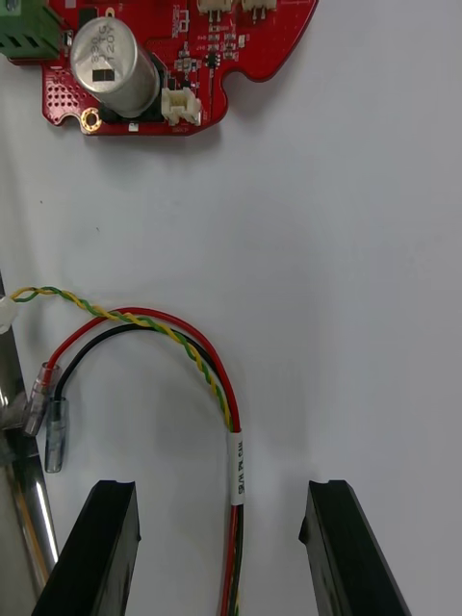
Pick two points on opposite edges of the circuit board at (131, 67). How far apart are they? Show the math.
Actual size ≈ 6.3 cm
Edge pixels: (41, 67), (279, 67)
Apparent size = 279 - 41 = 238 px
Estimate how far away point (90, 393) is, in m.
0.117
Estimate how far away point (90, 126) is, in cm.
10.1
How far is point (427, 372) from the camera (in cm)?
11.6
